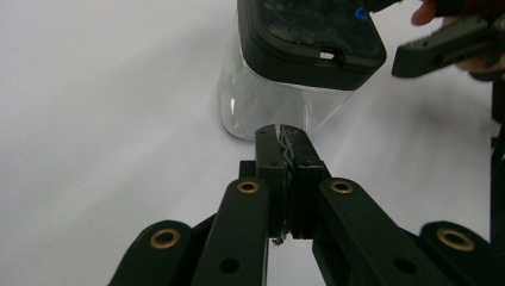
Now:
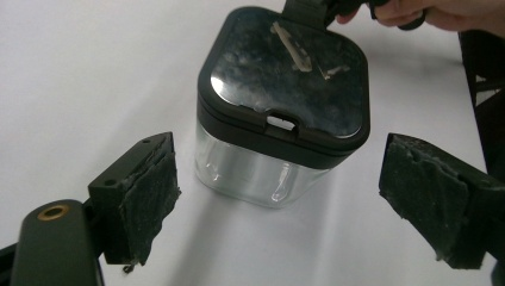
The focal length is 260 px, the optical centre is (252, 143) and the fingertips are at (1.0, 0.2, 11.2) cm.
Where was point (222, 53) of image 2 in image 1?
[261, 3]
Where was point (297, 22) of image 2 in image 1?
out of view
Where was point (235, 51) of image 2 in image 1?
[270, 1]
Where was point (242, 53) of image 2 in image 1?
[276, 1]
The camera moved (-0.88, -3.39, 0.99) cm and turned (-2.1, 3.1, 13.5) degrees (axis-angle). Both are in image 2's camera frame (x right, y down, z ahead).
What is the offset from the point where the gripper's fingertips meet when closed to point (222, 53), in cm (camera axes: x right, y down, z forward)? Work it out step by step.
Same point in image 1: (261, 3)
Lens distortion: small
With the camera's turn undone = (261, 3) rotated by (2.1, -3.1, -13.5) degrees = (212, -6)
Parallax in y = -6 - 53 = -59 px
Pixels from centre = -6 - 143 = -149 px
Depth = (focal length * move down - pixels from centre * move ahead) / parallax = (260 * (-3.39) - (-149) * 0.99) / (-59) = (-881.4 - (-147.51)) / (-59) = -733.89 / (-59) = 12.4 cm
Right of the camera = (x - centre x) * depth / focal length = (222 - 252) * 12.4 / 260 = -1.4 cm
Down from the camera = (y - centre y) * depth / focal length = (53 - 143) * 12.4 / 260 = -4.3 cm
From the fingertips = (right, down, depth) - fingertips = (-1.4, -4.3, 12.4) - (1.0, 0.2, 11.2) = (-2.4, -4.5, 1.2) cm
If I closed now, would that point be between the fingertips? no
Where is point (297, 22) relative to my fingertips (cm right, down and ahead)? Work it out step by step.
Same point in image 1: out of view, so can't triangulate
Depth: about 13.4 cm
Right of the camera = (x - centre x) * depth / focal length = (297 - 252) * 13.4 / 260 = 2.3 cm
Down from the camera = (y - centre y) * depth / focal length = (22 - 143) * 13.4 / 260 = -6.2 cm
From the fingertips = (right, down, depth) - fingertips = (2.3, -6.2, 13.4) - (1.0, 0.2, 11.2) = (1.3, -6.4, 2.2) cm
If I closed now, would that point be between the fingertips? no
